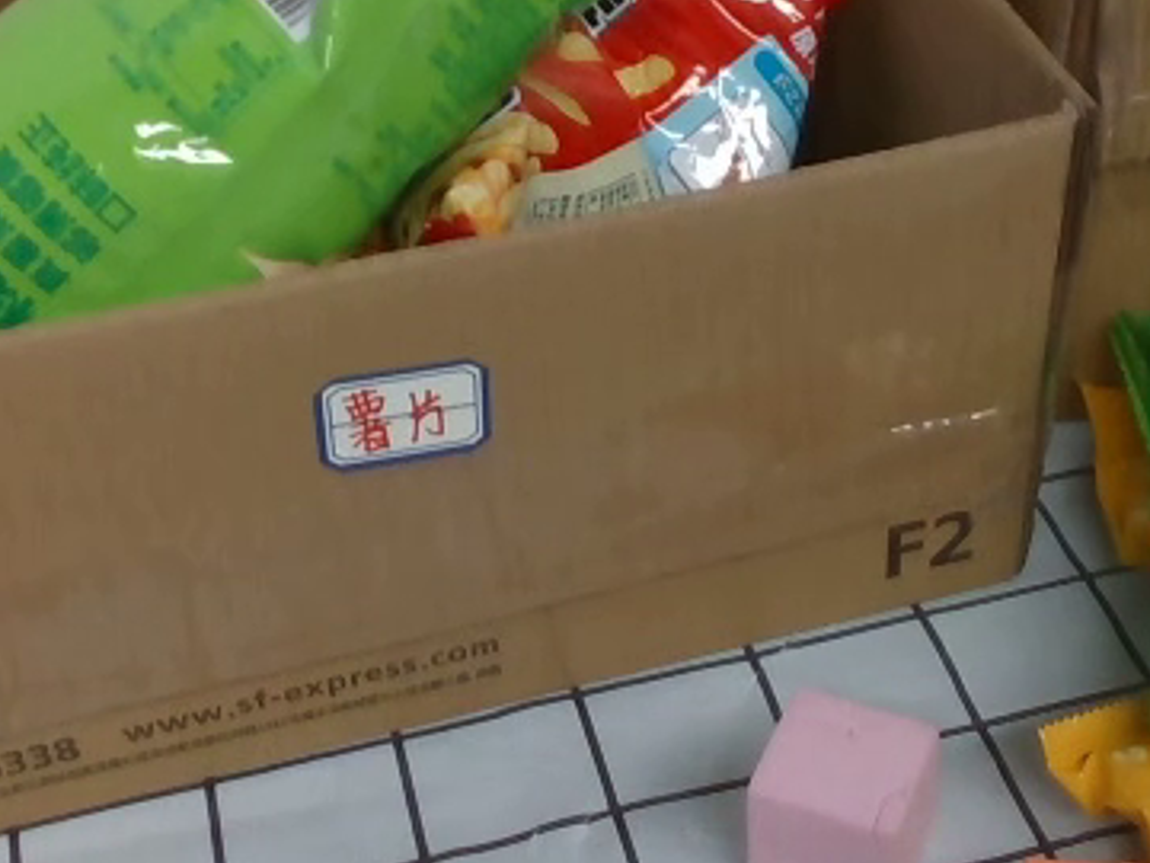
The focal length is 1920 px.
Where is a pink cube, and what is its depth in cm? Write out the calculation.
Pixel: (844, 787)
Edge pixels: (756, 776), (925, 833)
Span in pixels = √((925 − 756)² + (833 − 776)²) = 178 px
Physical span ≈ 4.1 cm
Distance from the camera = focal length × physical span ÷ span in pixels = 1920 × 4.1 ÷ 178 = 44.2 cm
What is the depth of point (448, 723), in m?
0.50
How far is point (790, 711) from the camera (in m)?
0.46
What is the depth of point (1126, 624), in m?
0.52
